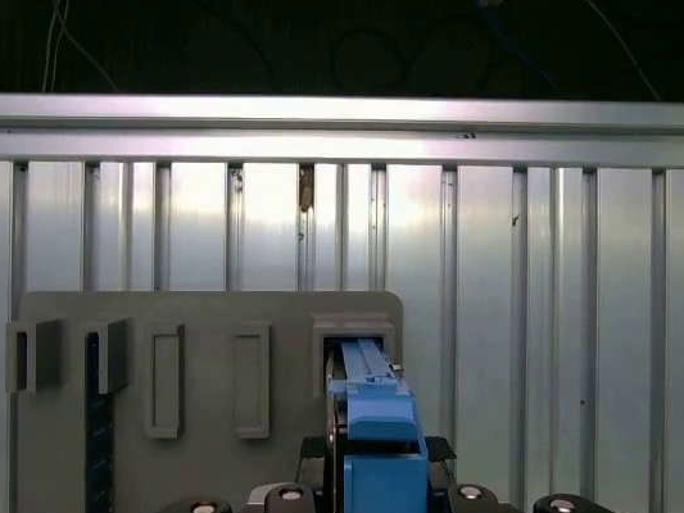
how far away is point (69, 490) from the camera in this shot ~27.1 cm
200 cm: is point (203, 50) farther than that from the camera? no
In this image, is point (286, 27) over 60 cm away from the camera? yes
i need the depth for point (164, 223) ~28.6 cm
Camera distance of point (253, 370)? ~26.5 cm
How far from the camera would you say point (404, 90) is? ~111.4 cm
Compute the norm of the vector from point (624, 366) to point (164, 223). ~27.2 cm
what is distance between point (203, 50) and point (253, 370) ~102.1 cm
